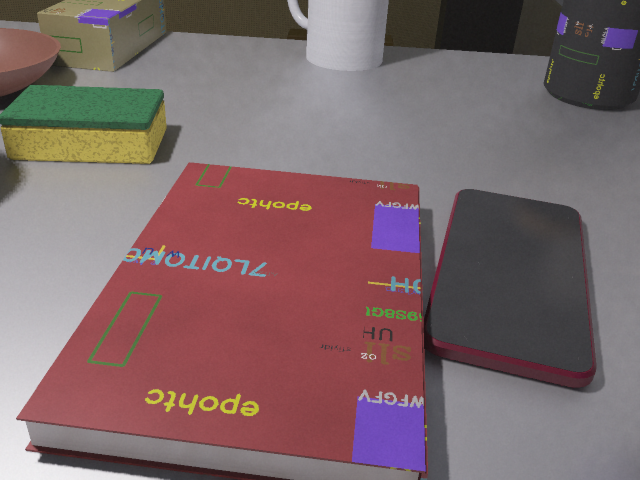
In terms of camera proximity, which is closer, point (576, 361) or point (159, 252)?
point (576, 361)

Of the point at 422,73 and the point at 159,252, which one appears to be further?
the point at 422,73

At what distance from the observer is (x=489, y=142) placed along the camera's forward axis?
0.474m

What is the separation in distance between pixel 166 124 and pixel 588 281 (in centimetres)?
30.8

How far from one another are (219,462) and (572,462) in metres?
0.126

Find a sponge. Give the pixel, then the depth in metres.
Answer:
[84, 124], 0.398 metres

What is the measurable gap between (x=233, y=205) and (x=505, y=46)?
2845mm

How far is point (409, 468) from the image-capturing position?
0.674 feet

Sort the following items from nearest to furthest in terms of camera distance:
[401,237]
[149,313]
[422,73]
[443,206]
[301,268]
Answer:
[149,313] → [301,268] → [401,237] → [443,206] → [422,73]

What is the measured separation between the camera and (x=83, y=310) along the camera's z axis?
289 mm

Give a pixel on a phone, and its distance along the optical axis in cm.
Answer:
(513, 290), 30.4 cm

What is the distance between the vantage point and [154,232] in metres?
0.316

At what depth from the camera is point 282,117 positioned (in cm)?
49.5

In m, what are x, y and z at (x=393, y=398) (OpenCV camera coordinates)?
(0.026, 0.057, 0.231)

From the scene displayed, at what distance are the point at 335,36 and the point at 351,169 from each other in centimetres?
21.3

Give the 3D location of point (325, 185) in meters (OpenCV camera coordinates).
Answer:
(0.003, -0.031, 0.367)

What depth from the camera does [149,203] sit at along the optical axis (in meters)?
0.373

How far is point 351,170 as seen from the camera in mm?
423

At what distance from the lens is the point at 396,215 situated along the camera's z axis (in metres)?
0.342
